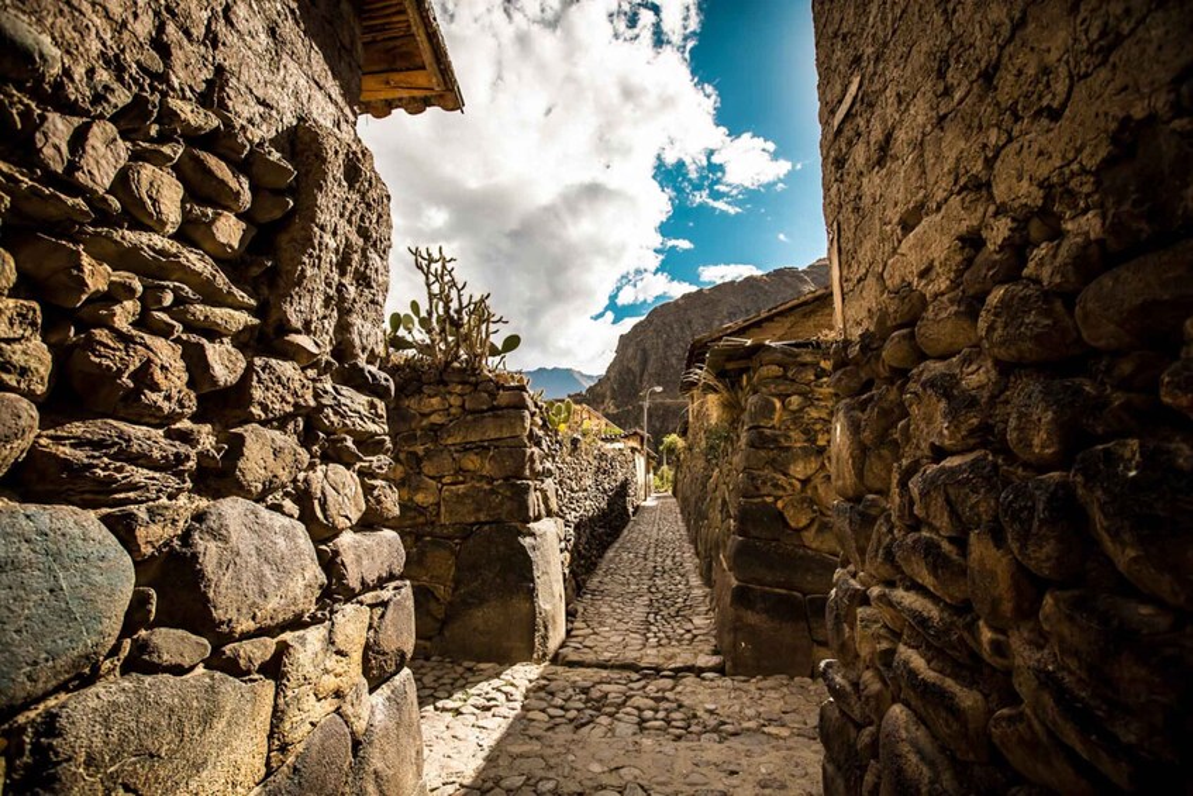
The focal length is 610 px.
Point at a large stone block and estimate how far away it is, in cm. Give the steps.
Pixel: (106, 465)
Edges: (24, 464), (193, 465)
Apparent size = √((193 - 24)² + (465 - 464)²) = 169 px
Physical size ≈ 41.3 cm
Distance from the camera = focal length × physical size / apparent size = 610 × 41.3 / 169 = 149.1 cm
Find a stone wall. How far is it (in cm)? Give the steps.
Pixel: (764, 509)
Edges: (764, 348), (766, 672)
Apparent size = √((766 - 764)² + (672 - 348)²) = 324 px
Physical size ≈ 218.0 cm
Distance from the camera = focal length × physical size / apparent size = 610 × 218.0 / 324 = 410.4 cm
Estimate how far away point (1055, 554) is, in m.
1.400
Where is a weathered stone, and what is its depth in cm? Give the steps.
Pixel: (151, 737)
Edges: (16, 760), (266, 723)
Apparent size = √((266 - 16)² + (760 - 723)²) = 253 px
Physical size ≈ 61.1 cm
Distance from the camera = focal length × physical size / apparent size = 610 × 61.1 / 253 = 147.3 cm
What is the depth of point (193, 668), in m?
1.604
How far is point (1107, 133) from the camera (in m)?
1.377
